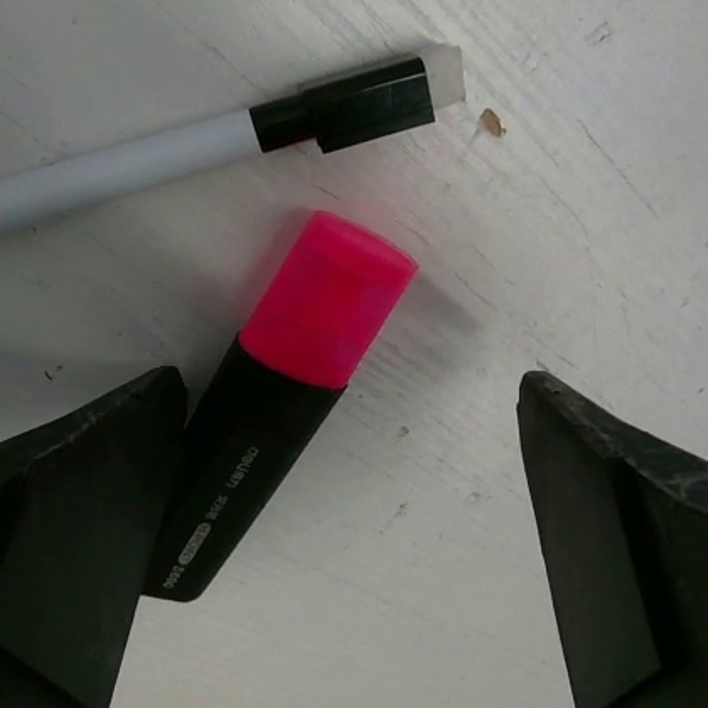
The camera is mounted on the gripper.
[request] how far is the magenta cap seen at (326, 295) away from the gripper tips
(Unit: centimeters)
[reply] 2.5 centimeters, roughly.
